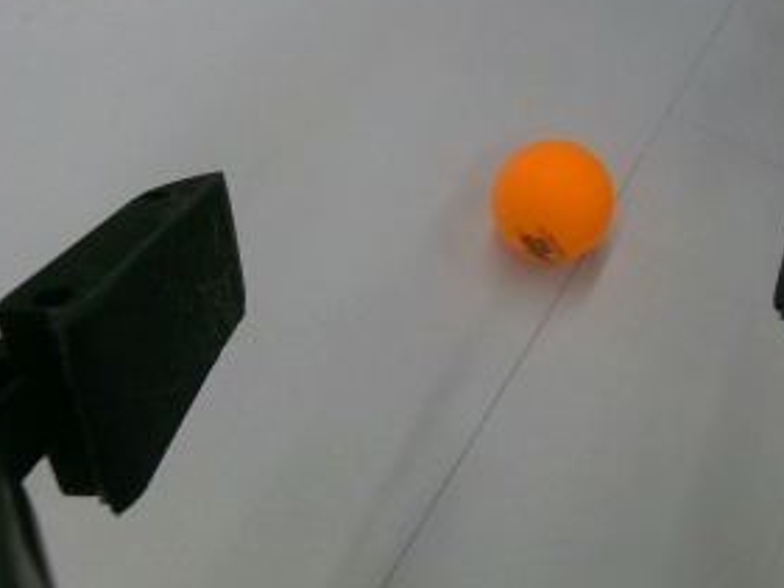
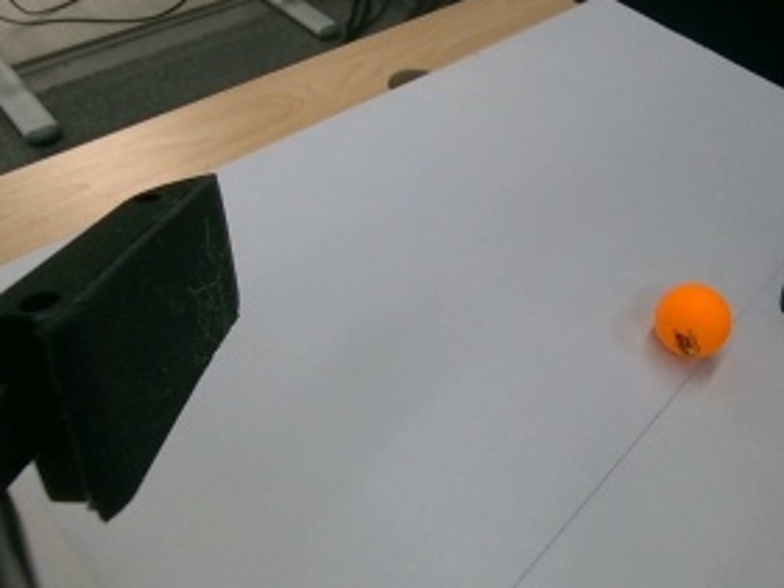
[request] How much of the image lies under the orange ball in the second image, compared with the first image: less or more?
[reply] less
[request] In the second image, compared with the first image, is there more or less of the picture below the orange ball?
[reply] less
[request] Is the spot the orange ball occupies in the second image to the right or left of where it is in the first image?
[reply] right
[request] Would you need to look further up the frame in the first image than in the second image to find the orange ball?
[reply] yes
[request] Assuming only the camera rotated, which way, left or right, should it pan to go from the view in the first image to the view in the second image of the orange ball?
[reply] left
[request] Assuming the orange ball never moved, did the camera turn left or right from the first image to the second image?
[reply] left
